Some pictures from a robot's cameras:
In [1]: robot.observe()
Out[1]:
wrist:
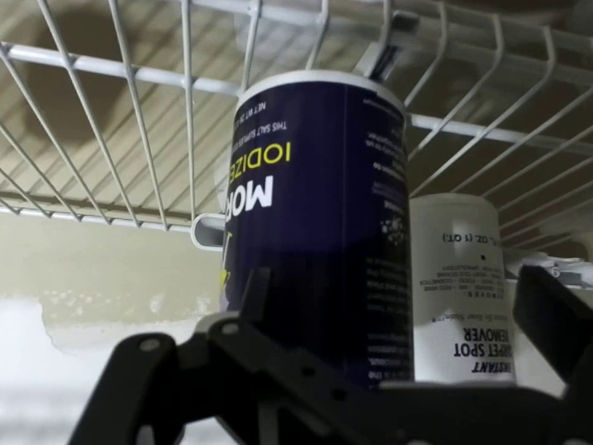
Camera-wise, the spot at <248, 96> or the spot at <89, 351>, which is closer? spot at <248, 96>
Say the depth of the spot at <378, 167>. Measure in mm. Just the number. 180
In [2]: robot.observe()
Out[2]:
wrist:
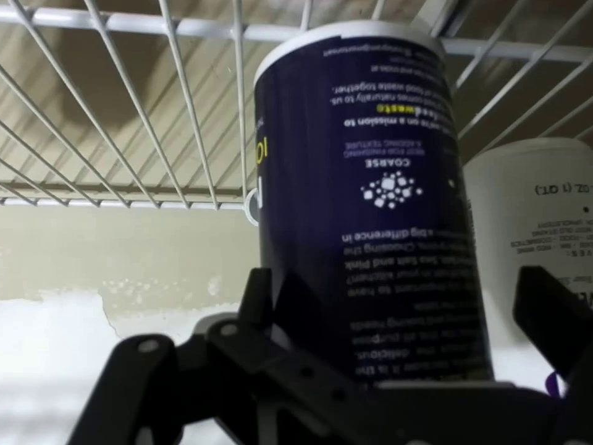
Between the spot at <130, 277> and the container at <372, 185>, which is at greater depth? spot at <130, 277>
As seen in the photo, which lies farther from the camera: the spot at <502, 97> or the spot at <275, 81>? spot at <502, 97>
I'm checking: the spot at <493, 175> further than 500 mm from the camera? no
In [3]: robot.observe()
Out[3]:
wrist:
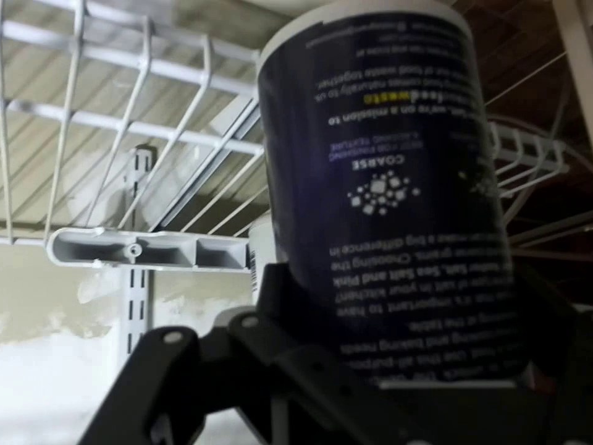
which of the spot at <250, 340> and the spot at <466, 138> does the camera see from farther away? spot at <466, 138>
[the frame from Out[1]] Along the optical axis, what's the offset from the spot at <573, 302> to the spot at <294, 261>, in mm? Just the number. 35
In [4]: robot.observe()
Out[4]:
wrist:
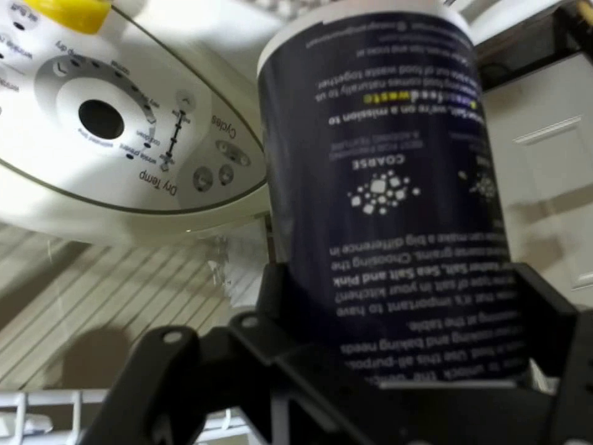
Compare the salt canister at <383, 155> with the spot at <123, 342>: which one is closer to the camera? salt canister at <383, 155>
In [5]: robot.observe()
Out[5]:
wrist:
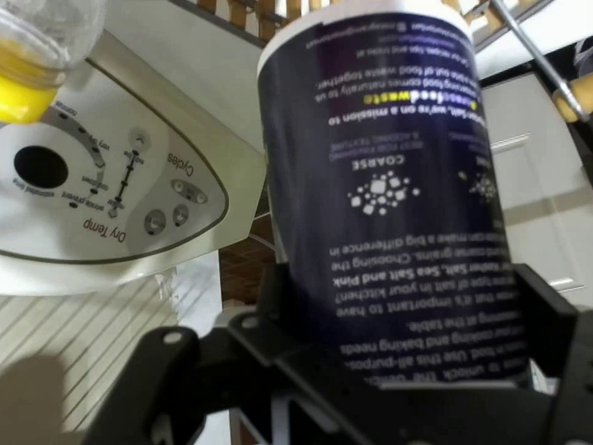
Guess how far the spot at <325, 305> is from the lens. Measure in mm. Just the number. 127
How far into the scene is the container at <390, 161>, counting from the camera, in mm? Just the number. 125
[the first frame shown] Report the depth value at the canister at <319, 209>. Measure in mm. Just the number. 168
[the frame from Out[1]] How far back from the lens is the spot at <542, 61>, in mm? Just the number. 187
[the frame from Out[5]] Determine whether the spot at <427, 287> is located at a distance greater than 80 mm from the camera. yes
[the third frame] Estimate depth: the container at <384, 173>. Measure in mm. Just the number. 125
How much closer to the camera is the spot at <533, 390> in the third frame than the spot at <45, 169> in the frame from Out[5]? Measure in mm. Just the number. 205
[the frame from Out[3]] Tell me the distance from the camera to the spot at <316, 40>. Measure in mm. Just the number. 136
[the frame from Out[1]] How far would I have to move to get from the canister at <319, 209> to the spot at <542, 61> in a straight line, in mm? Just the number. 115
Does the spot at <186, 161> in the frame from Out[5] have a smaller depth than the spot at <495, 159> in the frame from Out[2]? no
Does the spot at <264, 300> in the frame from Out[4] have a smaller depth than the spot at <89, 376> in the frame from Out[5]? yes
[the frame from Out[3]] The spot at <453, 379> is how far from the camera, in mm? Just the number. 115
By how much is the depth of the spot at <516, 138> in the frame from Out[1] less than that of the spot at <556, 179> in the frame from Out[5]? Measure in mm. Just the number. 1109
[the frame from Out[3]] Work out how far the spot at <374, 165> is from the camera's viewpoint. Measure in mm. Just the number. 126
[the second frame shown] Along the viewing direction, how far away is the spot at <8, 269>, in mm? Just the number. 408
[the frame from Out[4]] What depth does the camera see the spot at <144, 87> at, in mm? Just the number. 354
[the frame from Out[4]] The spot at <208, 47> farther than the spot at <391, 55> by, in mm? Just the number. 262
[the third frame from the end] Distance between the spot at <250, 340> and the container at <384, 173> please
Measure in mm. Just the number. 57
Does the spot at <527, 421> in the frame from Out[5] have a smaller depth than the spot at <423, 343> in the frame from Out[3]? yes
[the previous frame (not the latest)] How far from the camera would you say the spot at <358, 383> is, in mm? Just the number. 85
